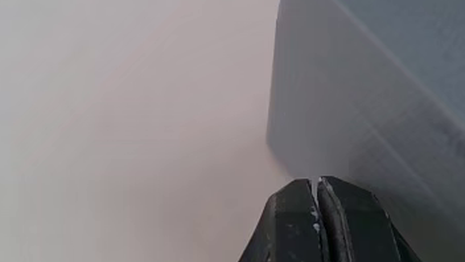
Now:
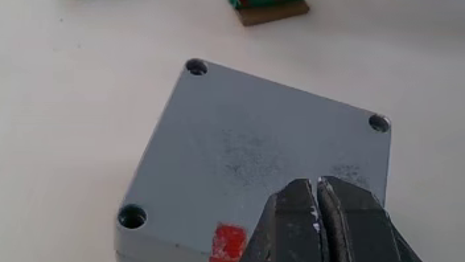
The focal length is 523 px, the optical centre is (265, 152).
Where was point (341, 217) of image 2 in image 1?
on the gripper
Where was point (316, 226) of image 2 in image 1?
on the gripper
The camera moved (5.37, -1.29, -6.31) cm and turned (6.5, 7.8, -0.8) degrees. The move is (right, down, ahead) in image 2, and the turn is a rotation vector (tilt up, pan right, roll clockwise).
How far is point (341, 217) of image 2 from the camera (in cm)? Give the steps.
Same point in image 1: it moves with the camera, so can't triangulate
Depth ≈ 7.5 cm
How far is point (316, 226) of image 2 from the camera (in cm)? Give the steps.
Same point in image 1: it moves with the camera, so can't triangulate
Depth ≈ 7.3 cm
